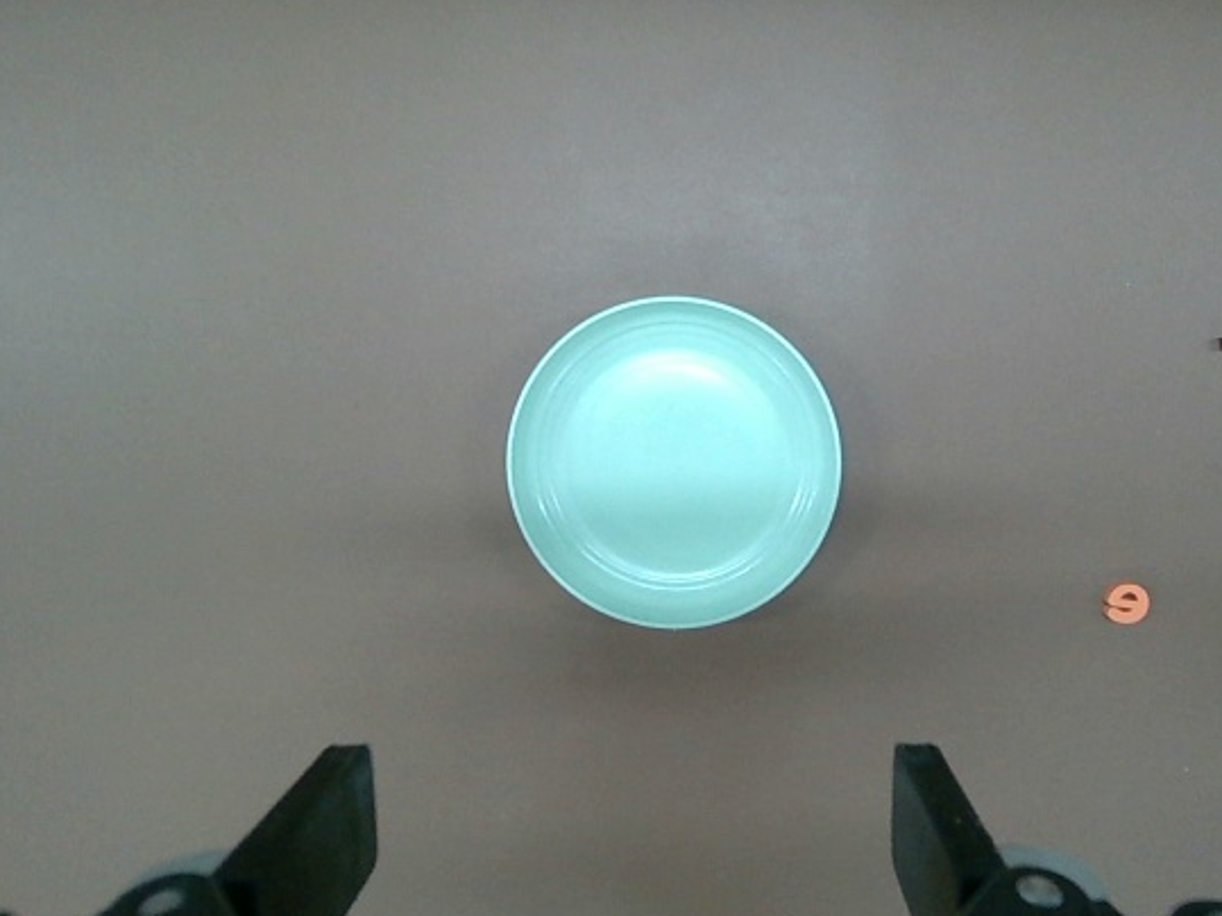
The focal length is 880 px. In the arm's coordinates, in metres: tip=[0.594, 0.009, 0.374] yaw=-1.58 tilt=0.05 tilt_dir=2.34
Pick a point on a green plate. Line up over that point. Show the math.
Green plate: at (672, 434)
Going straight down, the gripper lands at: (699, 456)
Gap right in the image: about -0.016 m
Gap up in the image: about 0.014 m
Image right, in the arm's axes = (cos(yaw), sin(yaw)) = (cos(-1.58), sin(-1.58)) = (-0.009, -1.000)
Image up, in the arm's axes = (-sin(yaw), cos(yaw)) = (1.000, -0.009)
Move = gap right * image right + gap up * image up = -0.016 * (-0.009, -1.000) + 0.014 * (1.000, -0.009) = (0.014, 0.016) m
Goal = tip + move = (0.594, 0.009) + (0.014, 0.016) = (0.608, 0.025) m
Length of the move = sqrt(0.014^2 + 0.016^2) = 0.021 m
Lined up to begin with (within 0.02 m)? 0.021 >= 0.02, so no
